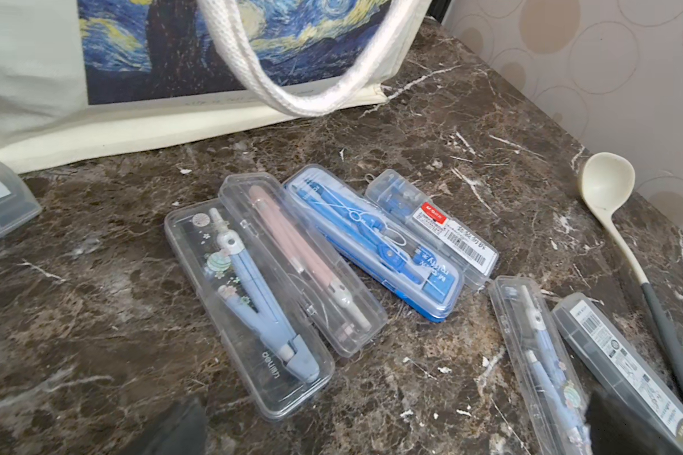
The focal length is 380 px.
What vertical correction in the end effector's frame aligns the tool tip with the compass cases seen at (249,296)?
It's 0.067 m down in the gripper's frame.

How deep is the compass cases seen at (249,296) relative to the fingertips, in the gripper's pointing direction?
Still 0.122 m.

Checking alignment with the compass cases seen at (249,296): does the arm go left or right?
Easy: left.

